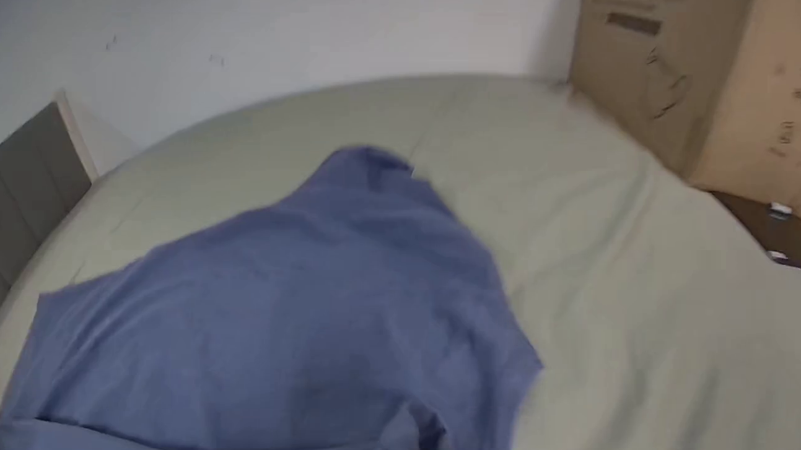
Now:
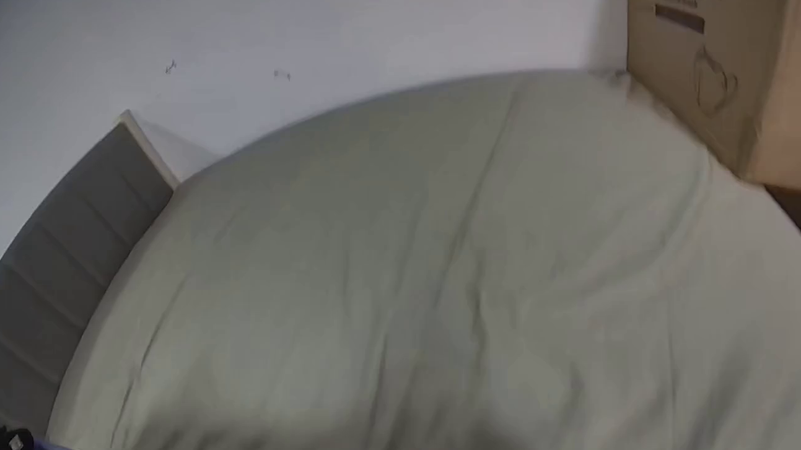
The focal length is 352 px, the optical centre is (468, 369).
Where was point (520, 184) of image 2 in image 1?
[449, 170]
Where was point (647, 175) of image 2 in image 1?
[590, 170]
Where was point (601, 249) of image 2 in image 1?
[542, 237]
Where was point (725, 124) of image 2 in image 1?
[671, 128]
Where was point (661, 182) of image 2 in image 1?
[606, 178]
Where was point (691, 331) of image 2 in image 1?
[652, 327]
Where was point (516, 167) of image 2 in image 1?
[446, 155]
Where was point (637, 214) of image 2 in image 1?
[580, 205]
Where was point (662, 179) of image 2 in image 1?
[606, 175]
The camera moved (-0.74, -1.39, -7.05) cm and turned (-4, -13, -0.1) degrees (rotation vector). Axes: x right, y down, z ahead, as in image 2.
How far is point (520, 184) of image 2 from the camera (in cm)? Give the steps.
In image 1: (449, 170)
Lens distortion: too large to triangulate
Estimated depth ~ 41.6 cm
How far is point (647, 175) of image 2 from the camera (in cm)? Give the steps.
In image 1: (590, 170)
Lens distortion: too large to triangulate
Estimated depth ~ 39.6 cm
